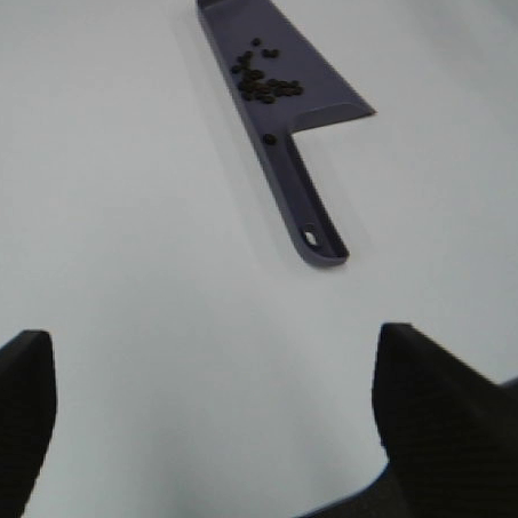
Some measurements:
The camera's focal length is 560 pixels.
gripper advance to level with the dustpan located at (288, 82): 0.425m
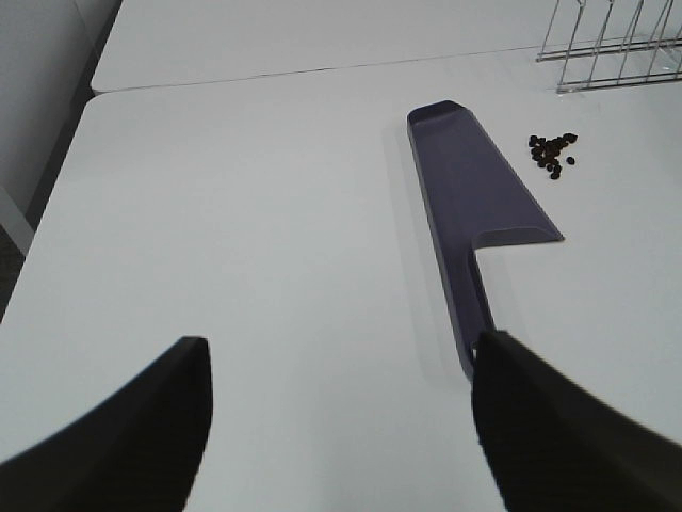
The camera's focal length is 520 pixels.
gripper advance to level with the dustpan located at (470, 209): 0.380m
